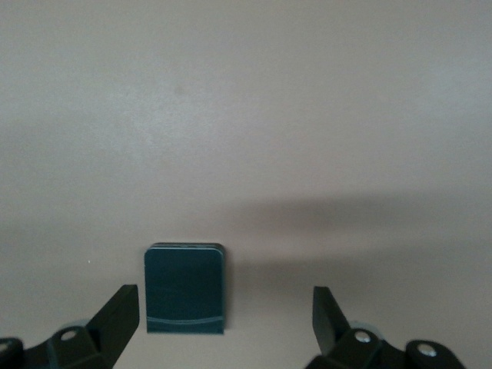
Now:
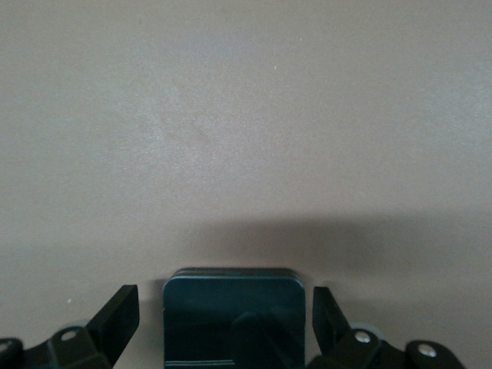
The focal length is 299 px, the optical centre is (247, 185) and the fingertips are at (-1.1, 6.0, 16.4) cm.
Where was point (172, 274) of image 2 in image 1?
[151, 245]
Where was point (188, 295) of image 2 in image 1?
[168, 262]
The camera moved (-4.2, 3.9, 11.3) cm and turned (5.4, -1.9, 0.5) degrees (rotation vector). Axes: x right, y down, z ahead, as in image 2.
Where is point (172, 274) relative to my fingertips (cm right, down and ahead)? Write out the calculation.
Same point in image 1: (151, 245)
Lens distortion: small, but there's too little parallax to triangulate reliably
Depth by eye ≈ 15.8 cm
Right of the camera = (x - centre x) × depth / focal length = (172 - 247) × 15.8 / 299 = -4.0 cm
Down from the camera = (y - centre y) × depth / focal length = (274 - 185) × 15.8 / 299 = 4.7 cm
Offset = (right, down, depth) - fingertips = (-4.0, 4.7, 15.8) - (-1.1, 6.0, 16.4) = (-2.9, -1.3, -0.6) cm
Between the fingers? maybe
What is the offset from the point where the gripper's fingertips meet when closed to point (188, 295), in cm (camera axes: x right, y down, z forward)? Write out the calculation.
Same point in image 1: (168, 262)
Lens distortion: too large to triangulate
Depth by eye ≈ 15.0 cm
Right of the camera = (x - centre x) × depth / focal length = (188 - 247) × 15.0 / 299 = -3.0 cm
Down from the camera = (y - centre y) × depth / focal length = (295 - 185) × 15.0 / 299 = 5.5 cm
Offset = (right, down, depth) - fingertips = (-3.0, 5.5, 15.0) - (-1.1, 6.0, 16.4) = (-1.9, -0.5, -1.4) cm
Between the fingers? yes
